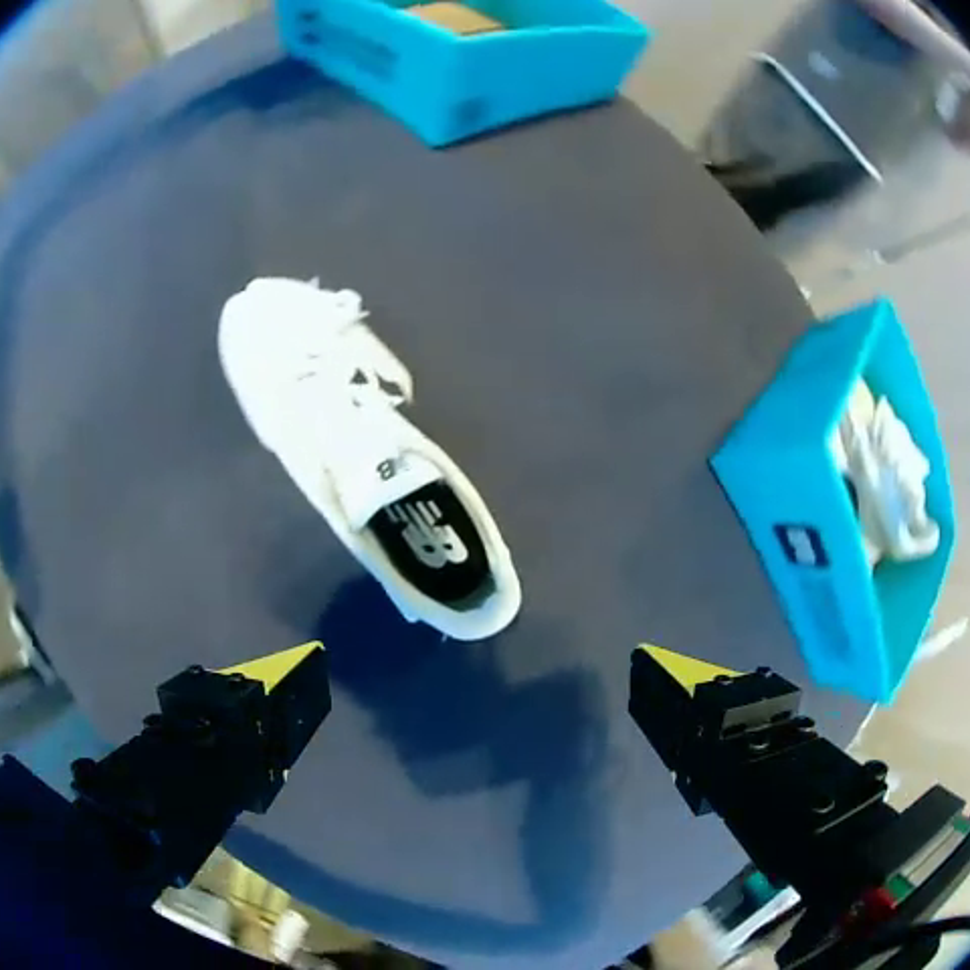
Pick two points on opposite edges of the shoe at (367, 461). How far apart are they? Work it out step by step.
True size: about 7.1 cm
Opposite edges: (309, 500), (417, 429)
Apparent size = sqrt((417 - 309)^2 + (500 - 429)^2) = 129 px
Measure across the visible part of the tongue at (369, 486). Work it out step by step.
True size: about 4.6 cm
Opposite edges: (341, 504), (419, 456)
Apparent size = sqrt((419 - 341)^2 + (504 - 456)^2) = 92 px
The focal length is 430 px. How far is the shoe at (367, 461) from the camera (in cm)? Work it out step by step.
Depth = focal length * true size / apparent size = 430 * 7.1 / 129 = 23.7 cm
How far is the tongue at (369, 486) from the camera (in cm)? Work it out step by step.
Depth = focal length * true size / apparent size = 430 * 4.6 / 92 = 21.5 cm
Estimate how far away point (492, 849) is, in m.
0.324
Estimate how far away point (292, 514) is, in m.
0.297
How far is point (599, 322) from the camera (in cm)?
34.7
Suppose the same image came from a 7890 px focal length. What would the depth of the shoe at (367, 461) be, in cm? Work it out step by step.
Depth = focal length * true size / apparent size = 7890 * 7.1 / 129 = 434.3 cm
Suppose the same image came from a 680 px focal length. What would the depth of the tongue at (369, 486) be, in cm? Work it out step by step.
Depth = focal length * true size / apparent size = 680 * 4.6 / 92 = 34.0 cm
